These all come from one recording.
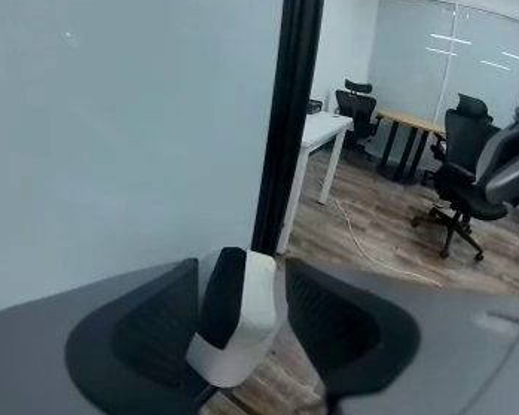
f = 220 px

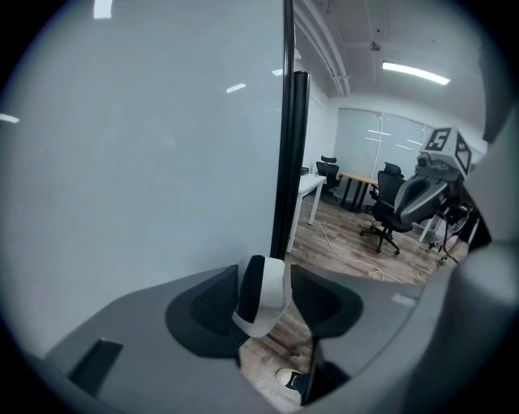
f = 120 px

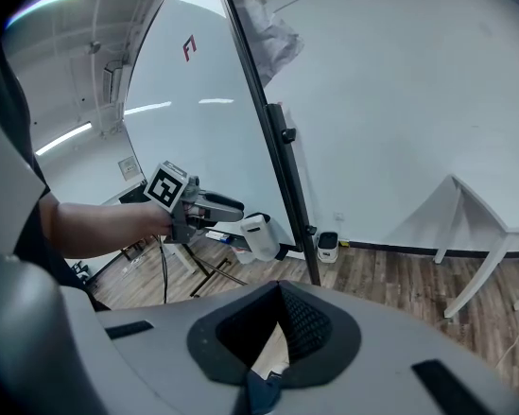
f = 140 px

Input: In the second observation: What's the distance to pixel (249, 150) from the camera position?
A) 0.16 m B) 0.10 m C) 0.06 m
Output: B)
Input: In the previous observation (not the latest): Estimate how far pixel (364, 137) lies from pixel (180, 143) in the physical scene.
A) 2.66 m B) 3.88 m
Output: B)
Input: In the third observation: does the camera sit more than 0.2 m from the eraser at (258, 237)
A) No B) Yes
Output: B)
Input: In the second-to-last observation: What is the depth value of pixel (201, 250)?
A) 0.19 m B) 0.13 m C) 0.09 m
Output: C)
